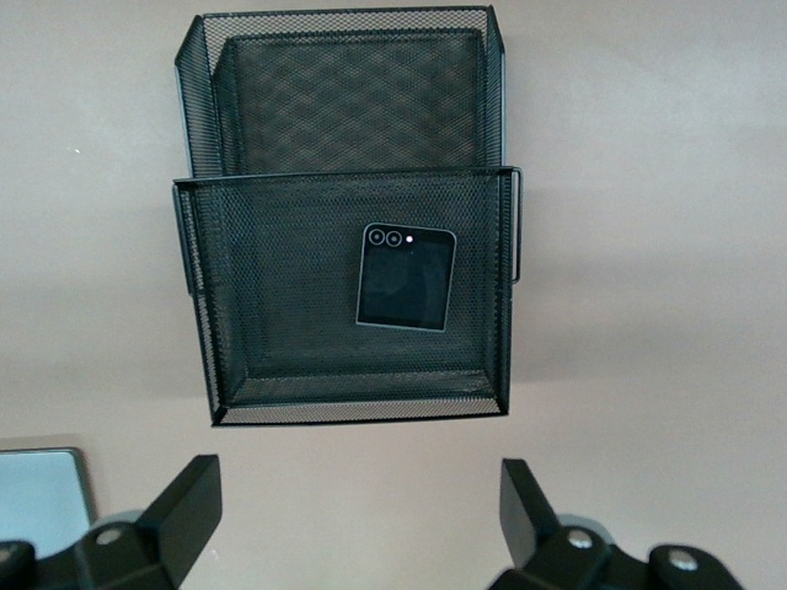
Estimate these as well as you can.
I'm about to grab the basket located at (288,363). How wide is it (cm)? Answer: Around 25.0 cm across.
